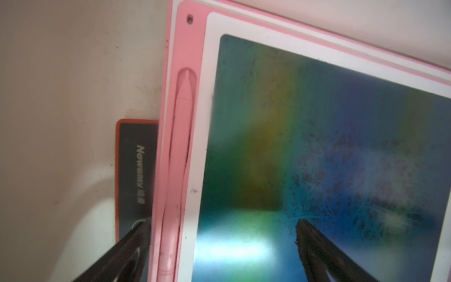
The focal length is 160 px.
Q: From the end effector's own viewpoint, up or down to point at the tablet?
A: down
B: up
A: B: up
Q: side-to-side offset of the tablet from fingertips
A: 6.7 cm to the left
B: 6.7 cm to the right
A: B: 6.7 cm to the right
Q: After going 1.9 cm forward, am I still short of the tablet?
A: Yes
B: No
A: A: Yes
